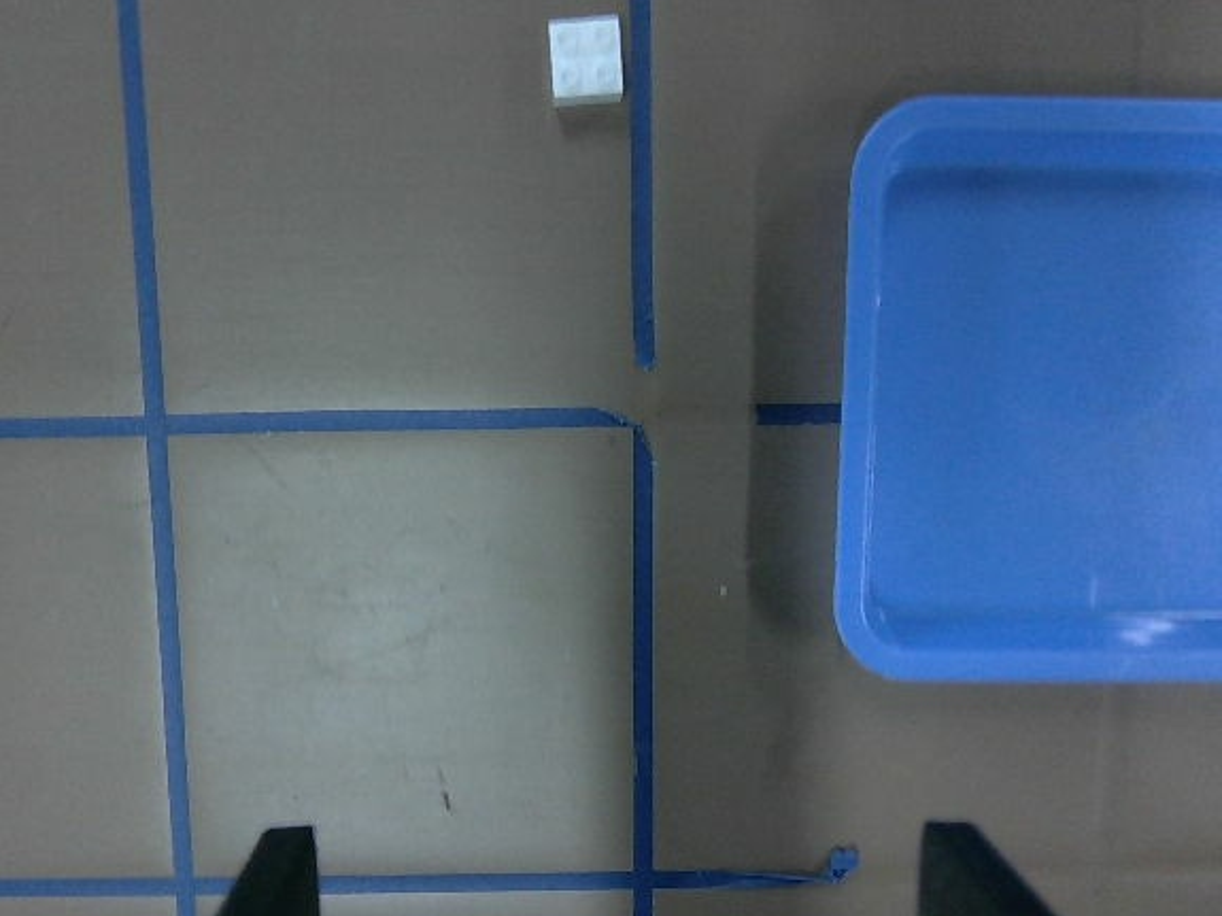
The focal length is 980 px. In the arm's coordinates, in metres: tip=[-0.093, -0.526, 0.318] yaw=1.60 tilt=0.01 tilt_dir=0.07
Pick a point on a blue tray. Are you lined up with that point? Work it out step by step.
Blue tray: pixel (1031, 449)
Where the gripper would land: (573, 519)
Error right in the picture ≈ 0.221 m
Error up in the picture ≈ 0.033 m
Picture right, in the arm's axes = (cos(yaw), sin(yaw)) = (cos(1.60), sin(1.60)) = (-0.029, 1.000)
Picture up, in the arm's axes = (-sin(yaw), cos(yaw)) = (-1.000, -0.029)
Move = error right · picture right + error up · picture up = 0.221 · (-0.029, 1.000) + 0.033 · (-1.000, -0.029) = (-0.039, 0.220) m
Goal = tip + move = (-0.093, -0.526) + (-0.039, 0.220) = (-0.132, -0.306) m
Length of the move = √((-0.039)² + 0.220²) = 0.223 m
Lined up (within 0.02 m)? 0.223 ≥ 0.02, so no
